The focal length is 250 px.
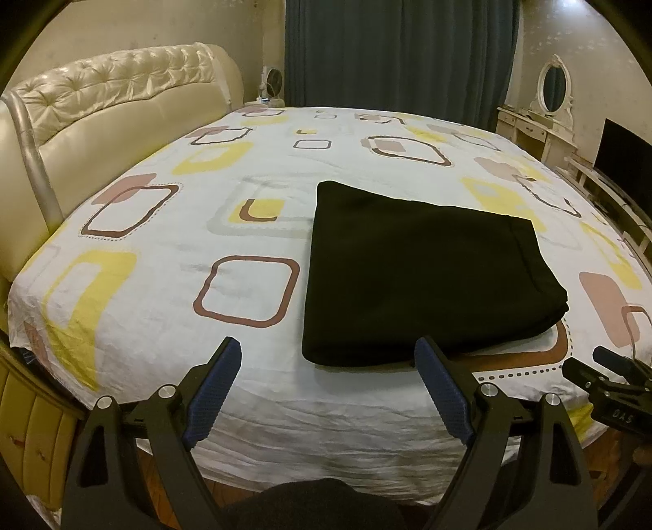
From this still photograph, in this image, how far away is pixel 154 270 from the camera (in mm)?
266

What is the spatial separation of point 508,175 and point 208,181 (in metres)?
0.807

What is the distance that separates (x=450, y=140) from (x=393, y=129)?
0.234m

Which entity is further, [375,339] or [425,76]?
[425,76]

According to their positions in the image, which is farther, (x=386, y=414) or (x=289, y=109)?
(x=289, y=109)

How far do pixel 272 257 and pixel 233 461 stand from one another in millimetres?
214

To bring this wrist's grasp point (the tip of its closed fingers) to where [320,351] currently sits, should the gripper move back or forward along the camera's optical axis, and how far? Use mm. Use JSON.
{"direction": "forward", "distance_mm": 35}

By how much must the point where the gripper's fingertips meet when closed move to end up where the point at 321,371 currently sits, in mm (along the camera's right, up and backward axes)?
(-5, -42, -50)

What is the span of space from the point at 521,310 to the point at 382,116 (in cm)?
125.5

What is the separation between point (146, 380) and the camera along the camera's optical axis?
0.161 meters

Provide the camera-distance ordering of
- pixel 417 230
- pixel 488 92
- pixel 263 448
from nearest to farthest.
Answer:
pixel 263 448 → pixel 417 230 → pixel 488 92

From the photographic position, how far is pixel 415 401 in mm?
160

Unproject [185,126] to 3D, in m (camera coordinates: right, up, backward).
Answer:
(-0.678, 0.688, -0.885)

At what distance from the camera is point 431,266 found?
0.204m

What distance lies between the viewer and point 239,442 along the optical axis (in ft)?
0.445

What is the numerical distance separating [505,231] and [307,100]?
284.7 cm

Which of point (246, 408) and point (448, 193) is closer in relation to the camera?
point (246, 408)

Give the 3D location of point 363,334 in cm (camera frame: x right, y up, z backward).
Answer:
(2.4, -4.2, -16.2)

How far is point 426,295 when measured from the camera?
18.5 centimetres

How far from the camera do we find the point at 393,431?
0.144m

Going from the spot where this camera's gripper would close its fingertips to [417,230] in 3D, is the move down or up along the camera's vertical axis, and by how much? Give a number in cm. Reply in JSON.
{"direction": "up", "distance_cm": 7.6}

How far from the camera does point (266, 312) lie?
222mm

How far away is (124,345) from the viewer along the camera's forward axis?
184 millimetres

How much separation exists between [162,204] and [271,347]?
402 millimetres

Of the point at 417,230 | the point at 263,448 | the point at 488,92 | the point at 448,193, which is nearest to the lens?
the point at 263,448

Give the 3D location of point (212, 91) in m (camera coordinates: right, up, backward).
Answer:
(-0.656, 1.020, -1.023)

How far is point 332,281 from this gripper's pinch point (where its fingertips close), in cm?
6.6
